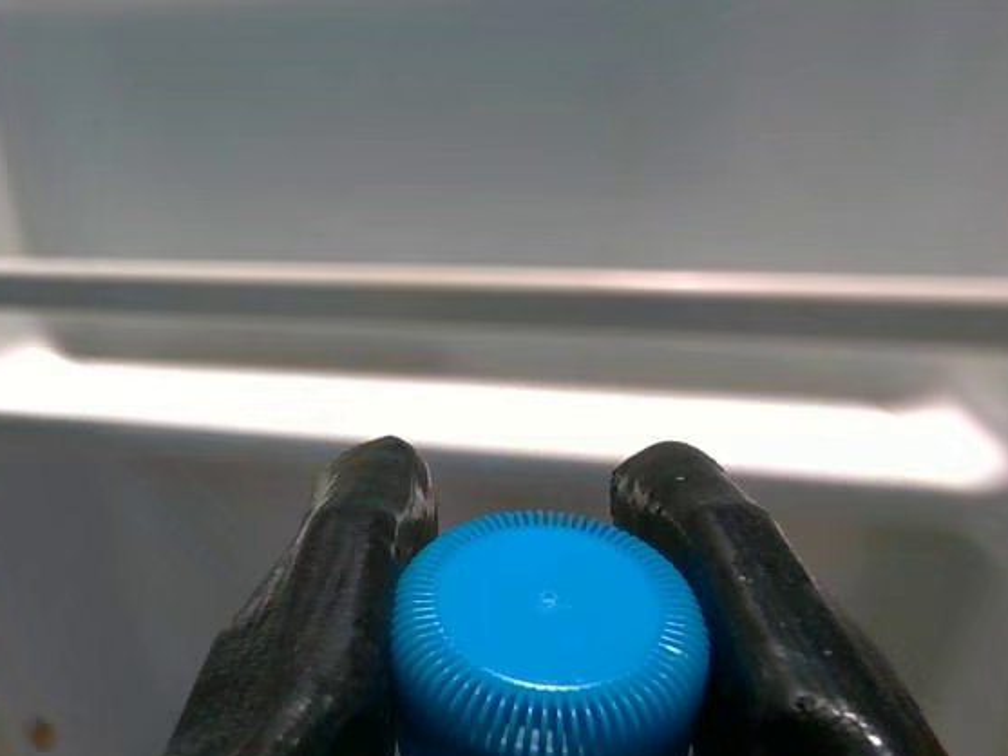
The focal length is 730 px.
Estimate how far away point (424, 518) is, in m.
0.09
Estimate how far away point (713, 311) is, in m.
0.16
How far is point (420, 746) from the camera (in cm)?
6.4
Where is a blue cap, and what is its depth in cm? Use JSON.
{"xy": [549, 637], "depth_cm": 6.4}
